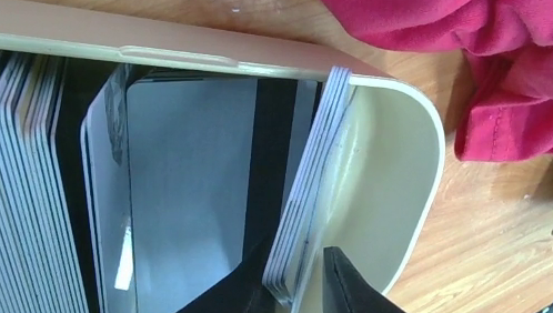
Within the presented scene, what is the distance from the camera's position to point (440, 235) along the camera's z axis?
0.835 feet

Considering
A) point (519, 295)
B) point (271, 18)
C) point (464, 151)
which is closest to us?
point (271, 18)

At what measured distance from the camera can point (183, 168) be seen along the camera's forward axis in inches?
5.14

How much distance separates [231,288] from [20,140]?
4.9 cm

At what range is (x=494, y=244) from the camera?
285 mm

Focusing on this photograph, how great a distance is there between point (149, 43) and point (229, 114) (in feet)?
0.109

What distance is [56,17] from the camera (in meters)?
0.111

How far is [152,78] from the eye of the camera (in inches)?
4.67

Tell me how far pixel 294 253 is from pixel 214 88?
47mm

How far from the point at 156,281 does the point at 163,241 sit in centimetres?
1.4

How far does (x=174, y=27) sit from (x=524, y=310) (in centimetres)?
34.4

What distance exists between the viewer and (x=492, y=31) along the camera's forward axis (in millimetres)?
135

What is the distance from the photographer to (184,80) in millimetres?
121

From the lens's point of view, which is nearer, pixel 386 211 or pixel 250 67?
pixel 250 67

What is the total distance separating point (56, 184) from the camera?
0.287ft

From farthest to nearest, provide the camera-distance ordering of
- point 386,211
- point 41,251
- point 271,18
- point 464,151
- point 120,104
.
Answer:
point 464,151 → point 386,211 → point 271,18 → point 120,104 → point 41,251

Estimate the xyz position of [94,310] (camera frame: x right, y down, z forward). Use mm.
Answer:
(-39, 33, 104)

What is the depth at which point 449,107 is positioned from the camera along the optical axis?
0.211 m

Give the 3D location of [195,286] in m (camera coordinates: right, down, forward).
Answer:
(-0.025, 0.041, 0.149)

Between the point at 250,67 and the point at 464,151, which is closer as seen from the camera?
the point at 250,67

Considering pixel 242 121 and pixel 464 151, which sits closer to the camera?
pixel 242 121

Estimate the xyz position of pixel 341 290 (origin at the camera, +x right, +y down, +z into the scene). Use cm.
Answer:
(1.4, 2.8, 9.9)

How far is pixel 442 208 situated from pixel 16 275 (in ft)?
0.667
